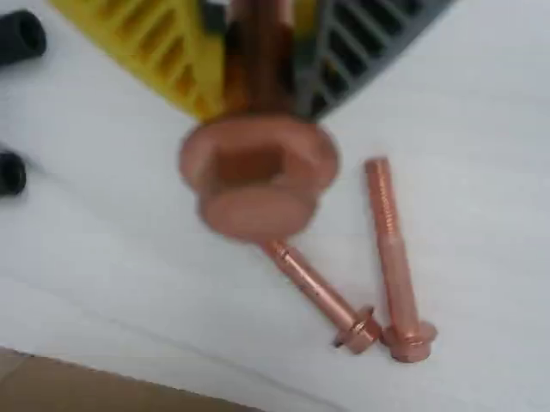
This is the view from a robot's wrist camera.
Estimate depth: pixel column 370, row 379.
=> Approximately 22.3 centimeters.
